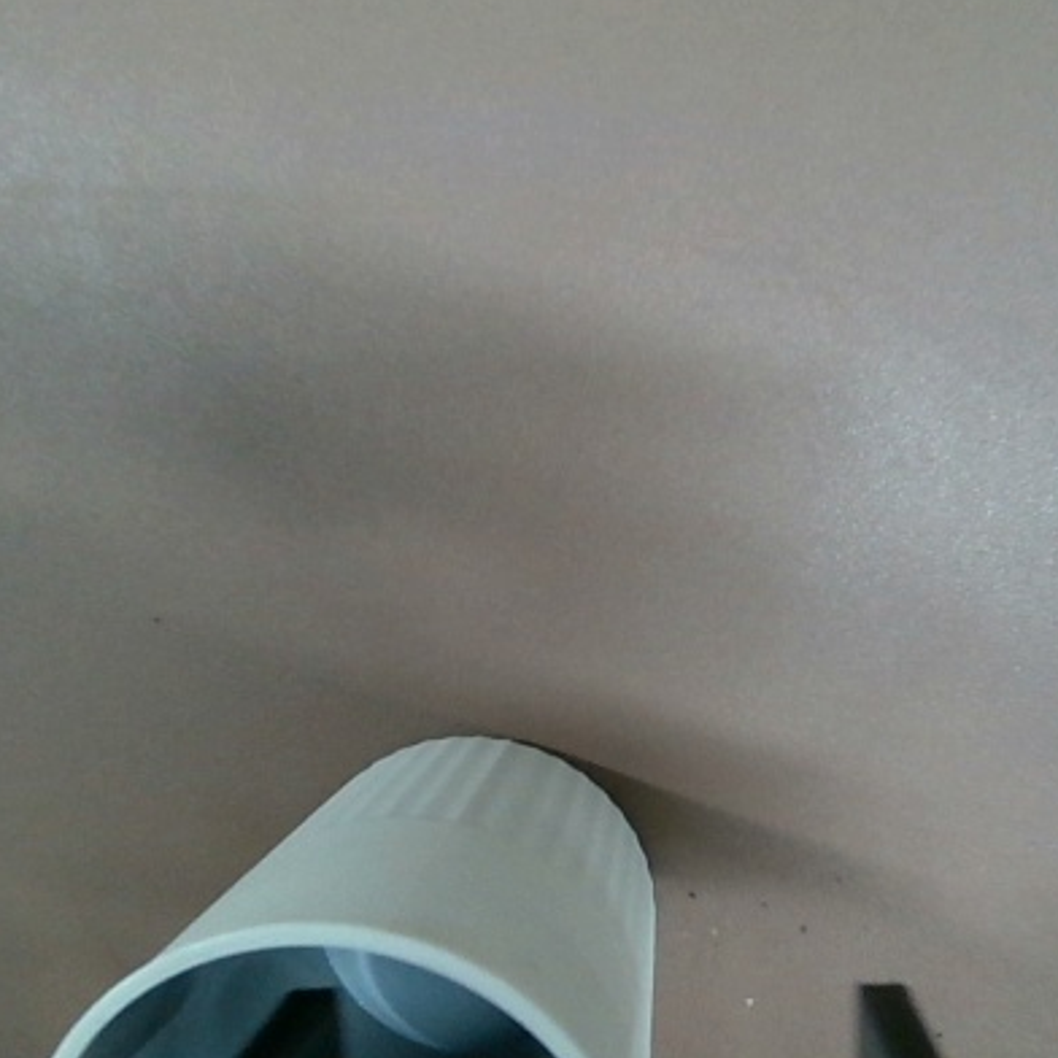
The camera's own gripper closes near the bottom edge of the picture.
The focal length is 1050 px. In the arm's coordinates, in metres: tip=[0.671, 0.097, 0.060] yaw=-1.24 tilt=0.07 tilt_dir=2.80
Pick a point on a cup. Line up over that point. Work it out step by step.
Cup: at (476, 848)
Where the gripper would land: (611, 966)
Error right in the picture ≈ -0.020 m
Error up in the picture ≈ 0.026 m
Picture right, in the arm's axes = (cos(yaw), sin(yaw)) = (cos(-1.24), sin(-1.24)) = (0.325, -0.946)
Picture up, in the arm's axes = (-sin(yaw), cos(yaw)) = (0.946, 0.325)
Move = error right · picture right + error up · picture up = -0.020 · (0.325, -0.946) + 0.026 · (0.946, 0.325) = (0.018, 0.027) m
Goal = tip + move = (0.671, 0.097) + (0.018, 0.027) = (0.689, 0.124) m
Length of the move = √(0.018² + 0.027²) = 0.032 m
Lined up to begin with (within 0.02 m)? 0.032 ≥ 0.02, so no
